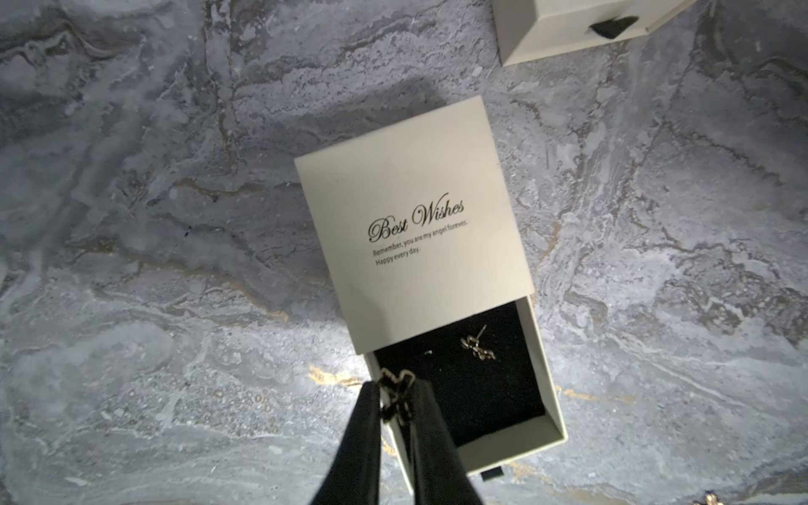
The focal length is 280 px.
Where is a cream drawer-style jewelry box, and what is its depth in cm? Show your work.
Location: (405, 190)
Opposite edges: (386, 127), (495, 467)
Size in the image = sqrt((495 - 386)^2 + (467 - 127)^2) = 357 px
Physical size: about 14.6 cm
Depth = focal length * physical size / size in the image = 280 * 14.6 / 357 = 11.5 cm
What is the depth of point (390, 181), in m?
0.113
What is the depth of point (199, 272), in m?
0.149
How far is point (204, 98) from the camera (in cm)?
14.4
